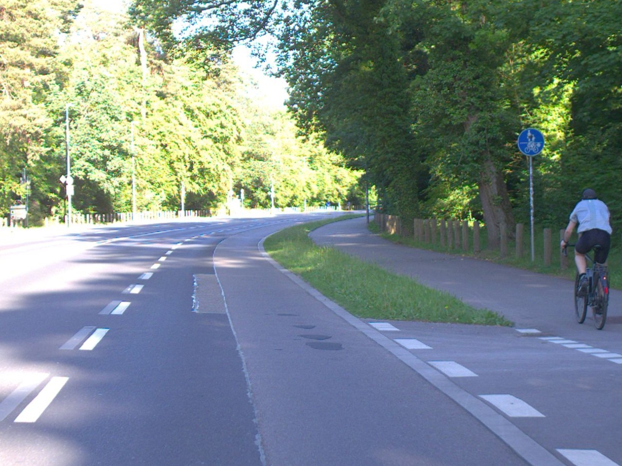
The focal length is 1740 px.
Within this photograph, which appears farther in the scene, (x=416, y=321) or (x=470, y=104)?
(x=470, y=104)

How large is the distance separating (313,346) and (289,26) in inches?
1804

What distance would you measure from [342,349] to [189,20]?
44.4 metres

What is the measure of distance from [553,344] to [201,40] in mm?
45283

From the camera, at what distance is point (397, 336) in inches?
788

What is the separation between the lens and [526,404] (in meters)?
13.1

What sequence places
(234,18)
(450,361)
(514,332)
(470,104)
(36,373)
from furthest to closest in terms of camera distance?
(234,18), (470,104), (514,332), (450,361), (36,373)

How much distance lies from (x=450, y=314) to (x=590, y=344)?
14.2 feet

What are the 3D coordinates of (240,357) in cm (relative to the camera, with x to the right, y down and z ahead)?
(-70, 124, 1729)

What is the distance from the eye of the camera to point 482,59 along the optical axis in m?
42.6

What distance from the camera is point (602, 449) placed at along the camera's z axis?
10.9 metres

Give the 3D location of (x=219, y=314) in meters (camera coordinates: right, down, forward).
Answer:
(-1.28, 1.14, 24.23)

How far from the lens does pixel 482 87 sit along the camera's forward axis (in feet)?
140

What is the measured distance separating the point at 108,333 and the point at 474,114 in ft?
77.9

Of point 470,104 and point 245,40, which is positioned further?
point 245,40

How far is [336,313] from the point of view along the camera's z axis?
2502cm

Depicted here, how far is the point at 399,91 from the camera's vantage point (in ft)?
196

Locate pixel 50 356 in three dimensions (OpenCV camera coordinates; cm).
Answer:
(-258, 121, 1709)

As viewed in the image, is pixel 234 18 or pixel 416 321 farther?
pixel 234 18

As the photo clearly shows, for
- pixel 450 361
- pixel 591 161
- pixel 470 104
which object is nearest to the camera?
pixel 450 361

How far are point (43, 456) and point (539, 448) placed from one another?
9.99ft

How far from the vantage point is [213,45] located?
63.4 m

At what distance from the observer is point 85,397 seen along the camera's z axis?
44.4ft
